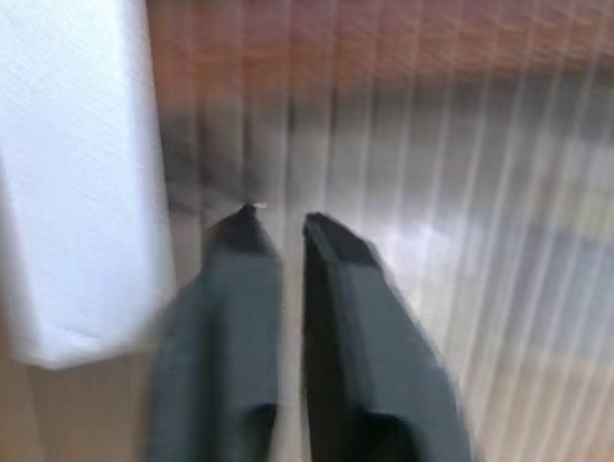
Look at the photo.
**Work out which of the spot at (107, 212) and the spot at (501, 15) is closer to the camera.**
Going with the spot at (107, 212).

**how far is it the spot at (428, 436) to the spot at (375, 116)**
They're about 6.4cm apart.

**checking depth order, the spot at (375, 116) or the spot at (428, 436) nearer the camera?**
The spot at (428, 436) is closest.

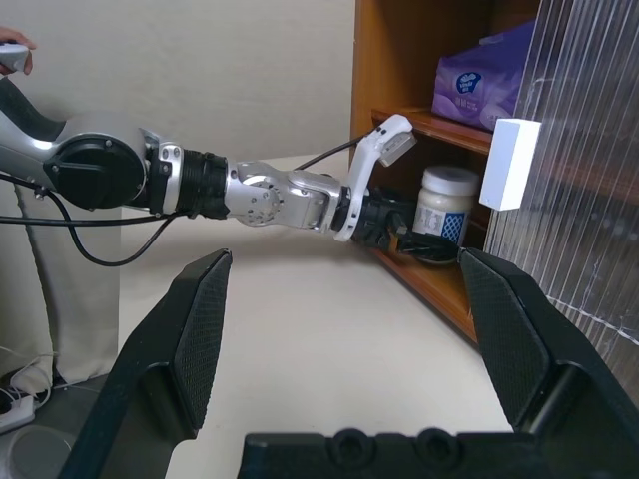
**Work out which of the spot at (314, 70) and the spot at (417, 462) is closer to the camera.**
Going with the spot at (417, 462).

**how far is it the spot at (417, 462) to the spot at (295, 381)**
They're about 22.9cm apart.

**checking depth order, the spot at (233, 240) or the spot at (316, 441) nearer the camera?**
The spot at (316, 441) is closest.

